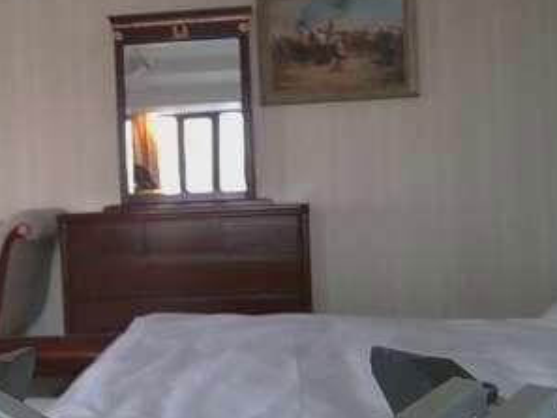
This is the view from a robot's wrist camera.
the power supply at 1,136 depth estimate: power supply not found
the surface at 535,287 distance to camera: 3.92 metres
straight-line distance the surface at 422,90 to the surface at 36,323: 2.28 metres
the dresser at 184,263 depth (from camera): 3.37 metres
